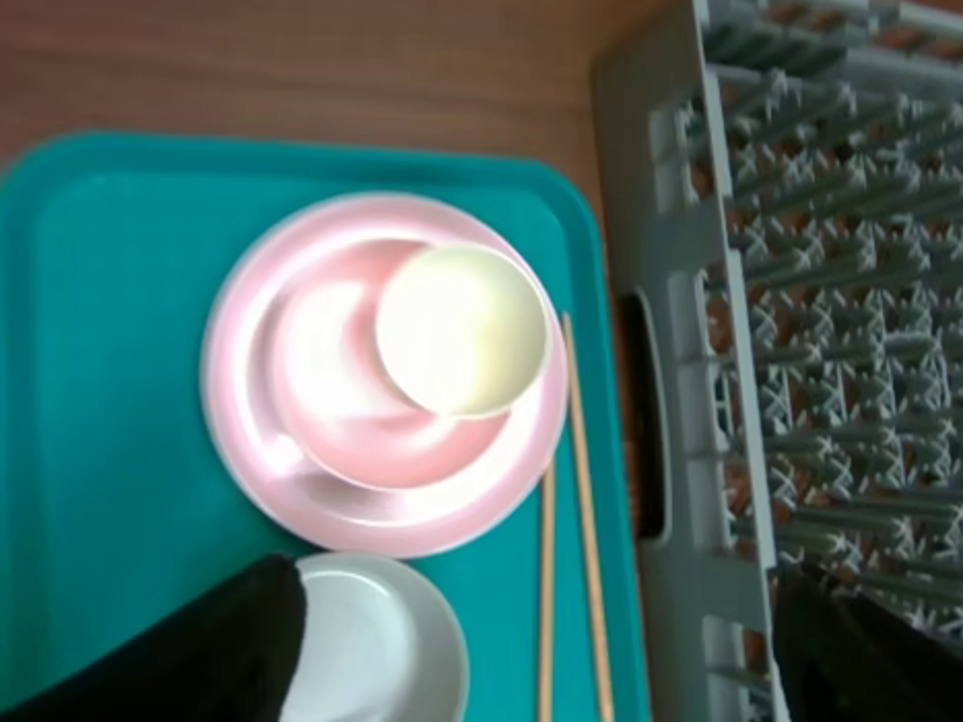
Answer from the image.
Prompt: Does aligning the hand with the bowl at pixel [376, 640] involve moving right?
Response: no

Prompt: What distance is the bowl at pixel [376, 640] from the camera at?
Response: 0.336 metres

Prompt: Using the camera on my hand, how far up or down is the bowl at pixel [376, 640] from where I point?
Response: down 0.206 metres

